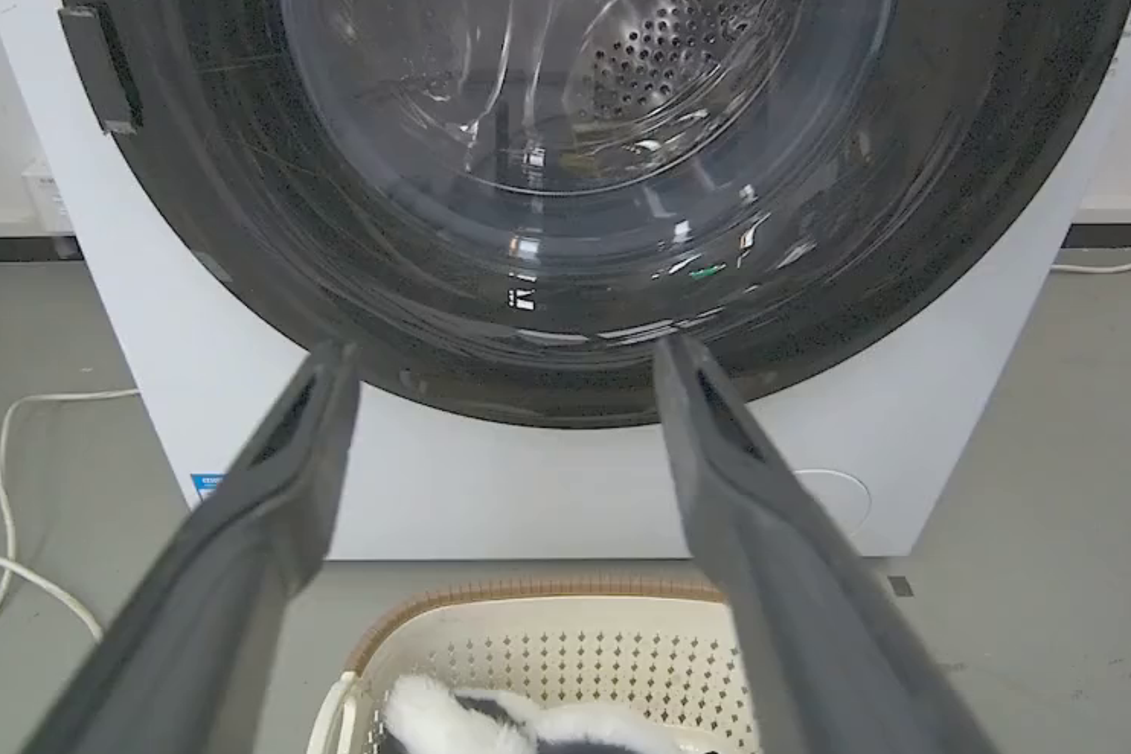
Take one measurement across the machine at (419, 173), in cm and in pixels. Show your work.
Real span ≈ 59.0 cm
Edges: (55, 173), (1089, 173)
Apparent span = 1089 - 55 = 1034 px
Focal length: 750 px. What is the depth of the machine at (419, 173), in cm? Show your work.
Distance = focal length * real span / apparent span = 750 * 59.0 / 1034 = 42.8 cm
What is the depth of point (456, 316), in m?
0.443
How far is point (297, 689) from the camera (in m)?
0.576
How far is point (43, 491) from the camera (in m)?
0.756
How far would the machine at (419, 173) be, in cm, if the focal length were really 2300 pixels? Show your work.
Distance = focal length * real span / apparent span = 2300 * 59.0 / 1034 = 131.2 cm
